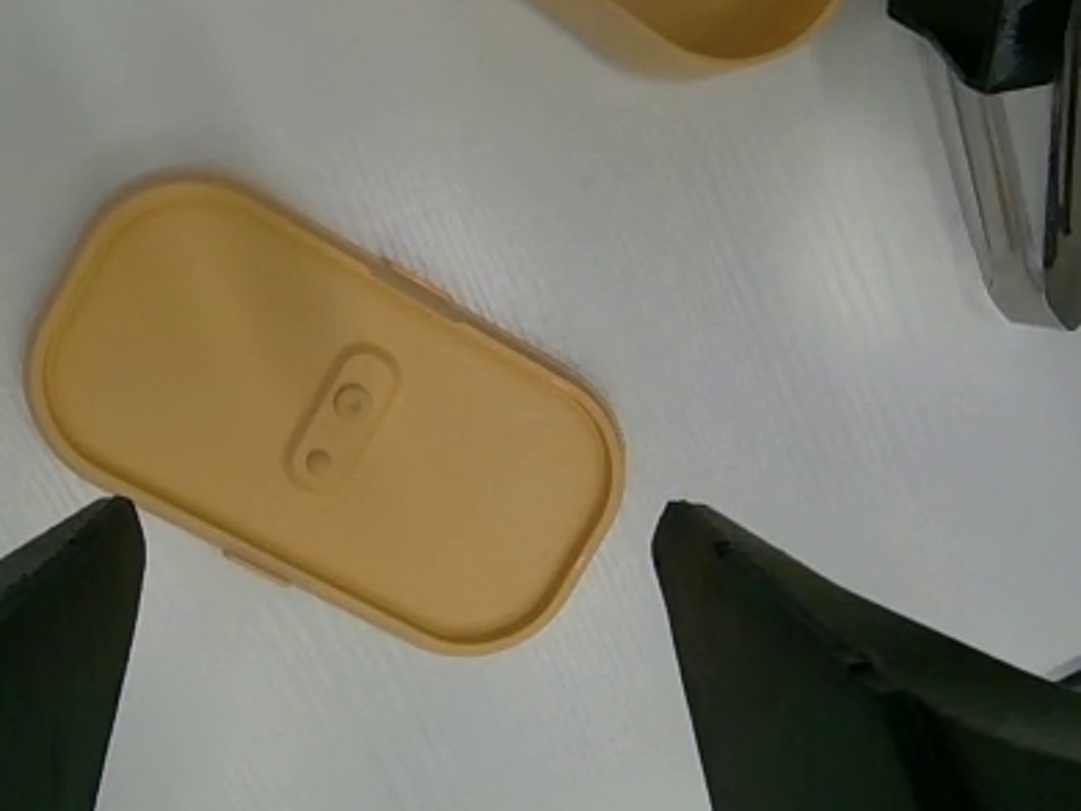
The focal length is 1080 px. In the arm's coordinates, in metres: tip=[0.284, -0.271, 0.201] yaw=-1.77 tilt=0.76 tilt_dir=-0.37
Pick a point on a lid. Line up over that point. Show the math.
Lid: at (241, 371)
Where the gripper would land: (318, 388)
Offset right in the picture: about -0.024 m
Offset up in the picture: about 0.005 m
Picture right, in the arm's axes = (cos(yaw), sin(yaw)) = (cos(-1.77), sin(-1.77)) = (-0.198, -0.980)
Picture up, in the arm's axes = (-sin(yaw), cos(yaw)) = (0.980, -0.198)
Move = offset right * picture right + offset up * picture up = -0.024 * (-0.198, -0.980) + 0.005 * (0.980, -0.198) = (0.010, 0.023) m
Target = tip + move = (0.284, -0.271) + (0.010, 0.023) = (0.294, -0.248) m
Length of the move = sqrt(0.010^2 + 0.023^2) = 0.025 m
Lined up to begin with (within 0.02 m)? 0.025 >= 0.02, so no
